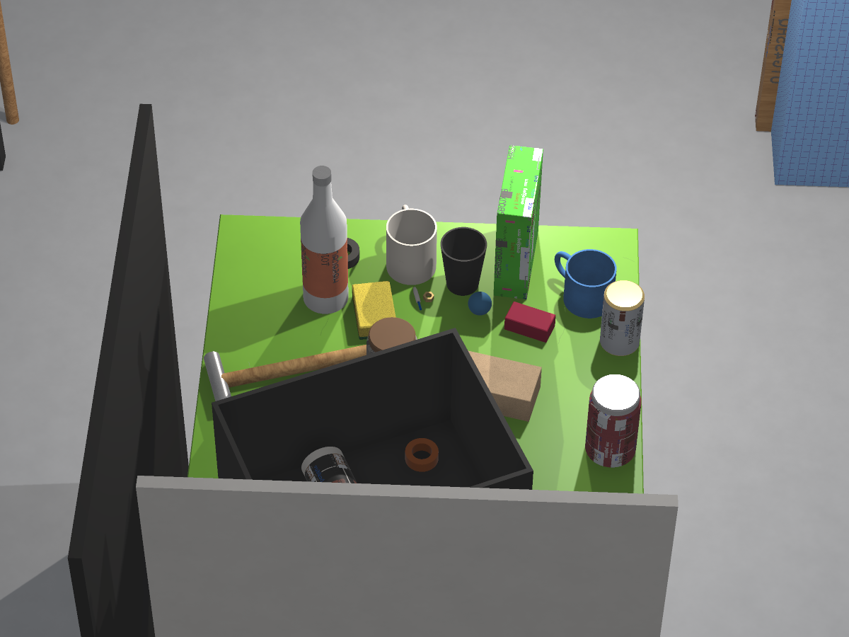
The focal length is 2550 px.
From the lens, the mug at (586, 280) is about 4.31 metres away.
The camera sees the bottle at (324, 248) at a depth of 4.14 metres.
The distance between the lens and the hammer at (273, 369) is 4.16 metres.
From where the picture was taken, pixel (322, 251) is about 4.15 metres away.
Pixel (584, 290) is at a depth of 4.21 metres.
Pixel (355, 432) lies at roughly 4.04 metres from the camera.
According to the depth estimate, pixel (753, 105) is 5.71 metres from the camera.
